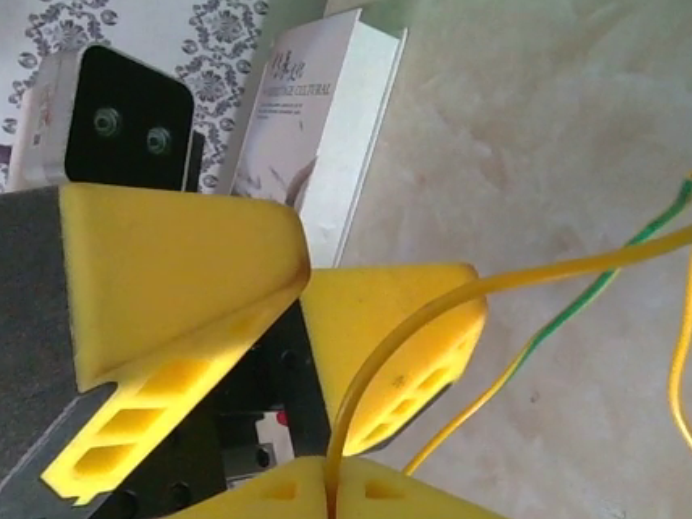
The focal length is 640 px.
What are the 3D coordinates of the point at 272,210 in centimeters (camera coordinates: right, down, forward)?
(-1.2, -0.8, 10.3)

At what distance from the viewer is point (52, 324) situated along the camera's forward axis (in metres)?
0.095

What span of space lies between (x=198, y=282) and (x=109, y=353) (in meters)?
0.016

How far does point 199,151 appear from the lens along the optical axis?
209mm

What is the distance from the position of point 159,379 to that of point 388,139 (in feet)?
1.157

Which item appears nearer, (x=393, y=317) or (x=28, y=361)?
(x=28, y=361)

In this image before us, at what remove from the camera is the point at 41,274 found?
9.8 centimetres

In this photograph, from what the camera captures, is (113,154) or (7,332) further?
(113,154)

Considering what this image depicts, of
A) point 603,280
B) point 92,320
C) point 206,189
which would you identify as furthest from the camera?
point 206,189

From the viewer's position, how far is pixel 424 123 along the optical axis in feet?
1.300

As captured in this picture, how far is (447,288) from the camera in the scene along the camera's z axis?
0.167 meters

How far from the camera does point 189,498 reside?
0.521ft

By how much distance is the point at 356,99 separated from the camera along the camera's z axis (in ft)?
1.410

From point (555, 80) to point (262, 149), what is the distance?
10.89 inches

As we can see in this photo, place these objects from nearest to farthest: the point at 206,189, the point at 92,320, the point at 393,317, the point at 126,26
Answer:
1. the point at 92,320
2. the point at 393,317
3. the point at 126,26
4. the point at 206,189

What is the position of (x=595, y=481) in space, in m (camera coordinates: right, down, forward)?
(0.094, 0.083, 0.241)

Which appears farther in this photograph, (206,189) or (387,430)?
(206,189)

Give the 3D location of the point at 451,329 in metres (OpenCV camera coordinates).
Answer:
(0.026, 0.017, 0.161)

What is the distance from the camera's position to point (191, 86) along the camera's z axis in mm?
612

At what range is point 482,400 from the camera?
297mm

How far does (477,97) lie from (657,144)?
4.89 inches

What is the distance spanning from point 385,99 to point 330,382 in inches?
11.72

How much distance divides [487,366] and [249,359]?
14.7cm
